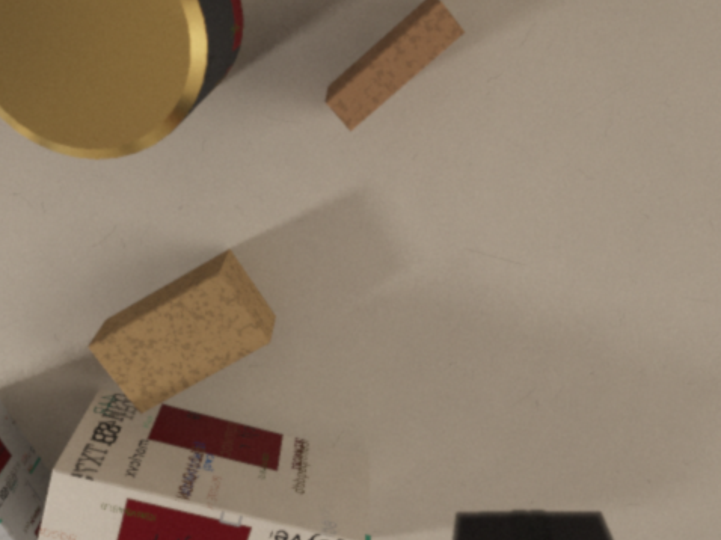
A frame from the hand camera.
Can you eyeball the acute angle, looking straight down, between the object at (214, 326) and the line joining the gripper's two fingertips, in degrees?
28

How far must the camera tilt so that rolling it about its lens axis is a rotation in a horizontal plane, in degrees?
19

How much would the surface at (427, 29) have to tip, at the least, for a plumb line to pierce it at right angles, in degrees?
0

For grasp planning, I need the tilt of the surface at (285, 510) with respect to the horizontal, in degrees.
90

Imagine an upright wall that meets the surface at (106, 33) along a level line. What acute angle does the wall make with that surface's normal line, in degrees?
0

